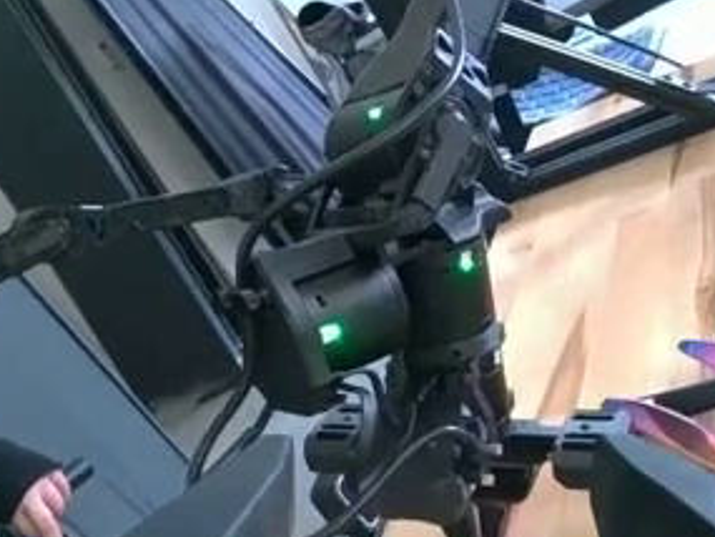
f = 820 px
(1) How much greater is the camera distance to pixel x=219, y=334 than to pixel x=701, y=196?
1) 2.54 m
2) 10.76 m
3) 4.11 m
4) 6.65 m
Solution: 1) 2.54 m
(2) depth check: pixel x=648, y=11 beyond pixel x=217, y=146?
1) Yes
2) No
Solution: 2) No
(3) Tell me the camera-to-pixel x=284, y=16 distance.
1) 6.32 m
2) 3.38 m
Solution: 2) 3.38 m
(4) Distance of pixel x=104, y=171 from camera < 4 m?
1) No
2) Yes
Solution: 2) Yes
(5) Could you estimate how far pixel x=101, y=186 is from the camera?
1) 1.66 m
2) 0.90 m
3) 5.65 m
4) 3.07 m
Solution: 4) 3.07 m
